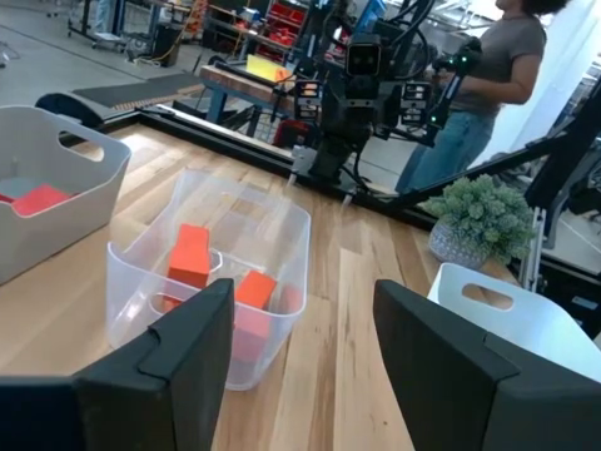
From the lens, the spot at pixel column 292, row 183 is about 73.3 cm away.
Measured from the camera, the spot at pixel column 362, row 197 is 74.7 cm away.
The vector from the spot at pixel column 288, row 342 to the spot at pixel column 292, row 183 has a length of 41.4 cm.
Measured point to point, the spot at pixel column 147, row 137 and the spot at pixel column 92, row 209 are 35.0 cm apart.
